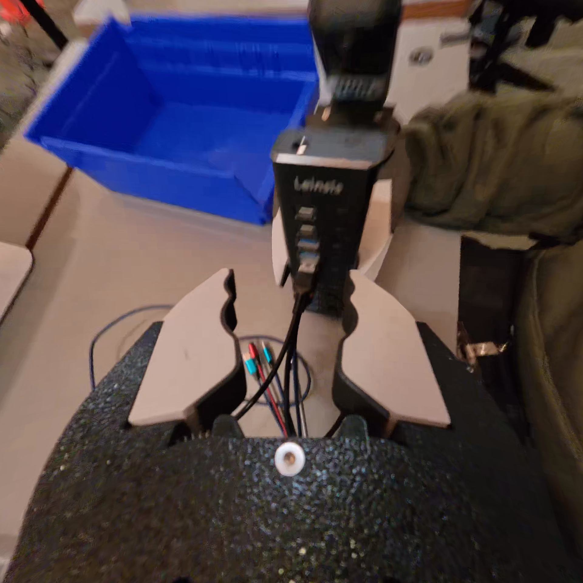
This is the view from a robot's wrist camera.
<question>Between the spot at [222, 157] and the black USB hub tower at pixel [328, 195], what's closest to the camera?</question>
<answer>The black USB hub tower at pixel [328, 195]</answer>
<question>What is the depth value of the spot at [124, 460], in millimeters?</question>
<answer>52 mm</answer>
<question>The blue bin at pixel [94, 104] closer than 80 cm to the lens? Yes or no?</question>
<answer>Yes</answer>
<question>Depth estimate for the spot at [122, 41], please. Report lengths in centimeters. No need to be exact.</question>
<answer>35 cm</answer>
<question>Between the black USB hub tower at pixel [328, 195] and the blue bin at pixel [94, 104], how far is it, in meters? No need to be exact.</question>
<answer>0.42 m</answer>
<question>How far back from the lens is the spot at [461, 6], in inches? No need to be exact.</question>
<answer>15 in</answer>
